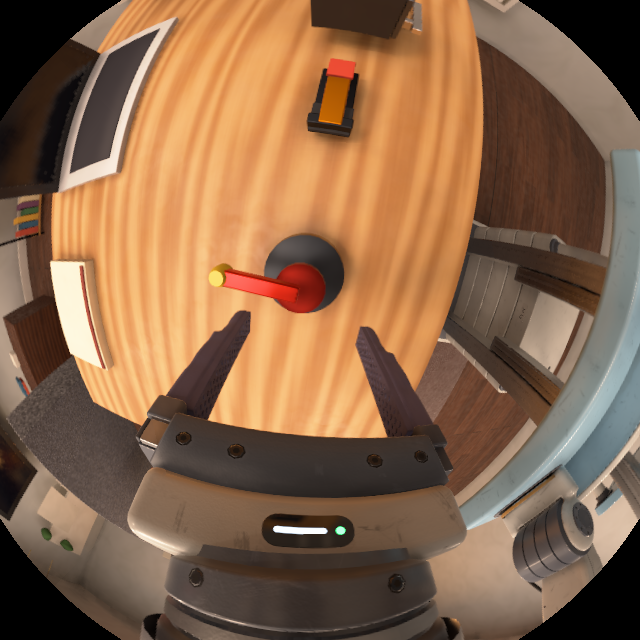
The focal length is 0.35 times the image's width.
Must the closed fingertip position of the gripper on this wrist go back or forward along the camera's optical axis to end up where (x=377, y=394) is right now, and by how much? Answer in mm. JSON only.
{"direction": "back", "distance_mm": 53}

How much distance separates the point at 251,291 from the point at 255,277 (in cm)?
1.3

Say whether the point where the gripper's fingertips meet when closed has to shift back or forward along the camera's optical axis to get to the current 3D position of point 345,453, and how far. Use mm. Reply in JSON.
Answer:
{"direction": "back", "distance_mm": 114}

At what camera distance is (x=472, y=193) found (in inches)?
9.40

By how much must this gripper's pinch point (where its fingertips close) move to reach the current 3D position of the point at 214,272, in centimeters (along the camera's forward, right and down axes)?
(0.6, -7.7, -4.6)

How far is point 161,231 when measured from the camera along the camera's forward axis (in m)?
0.258

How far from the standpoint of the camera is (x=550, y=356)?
0.504m

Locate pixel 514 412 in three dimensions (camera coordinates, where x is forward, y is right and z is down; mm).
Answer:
(1538, 1939, 922)

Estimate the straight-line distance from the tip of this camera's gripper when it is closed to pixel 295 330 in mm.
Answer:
157

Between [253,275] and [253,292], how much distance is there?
0.048ft

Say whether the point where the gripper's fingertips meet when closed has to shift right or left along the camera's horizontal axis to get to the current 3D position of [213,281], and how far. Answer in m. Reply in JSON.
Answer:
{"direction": "left", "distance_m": 0.079}

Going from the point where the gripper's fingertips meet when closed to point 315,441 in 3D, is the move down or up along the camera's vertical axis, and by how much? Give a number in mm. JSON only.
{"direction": "down", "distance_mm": 27}

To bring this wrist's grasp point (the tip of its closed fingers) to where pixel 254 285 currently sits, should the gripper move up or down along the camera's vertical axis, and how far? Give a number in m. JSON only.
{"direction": "up", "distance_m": 0.035}

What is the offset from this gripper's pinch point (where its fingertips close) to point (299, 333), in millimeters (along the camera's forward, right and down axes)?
(156, -18, 13)

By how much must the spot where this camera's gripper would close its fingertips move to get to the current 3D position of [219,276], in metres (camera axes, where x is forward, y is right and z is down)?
(0.008, -0.073, -0.043)

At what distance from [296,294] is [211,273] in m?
0.075

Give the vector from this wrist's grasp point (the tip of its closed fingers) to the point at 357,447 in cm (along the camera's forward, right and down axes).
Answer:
(-11.1, 2.2, 3.0)

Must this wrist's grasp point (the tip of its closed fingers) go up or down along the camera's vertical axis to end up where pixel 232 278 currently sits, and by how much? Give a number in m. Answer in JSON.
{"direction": "up", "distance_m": 0.042}

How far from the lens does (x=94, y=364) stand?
32.9cm

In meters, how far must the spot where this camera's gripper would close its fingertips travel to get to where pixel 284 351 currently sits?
0.178
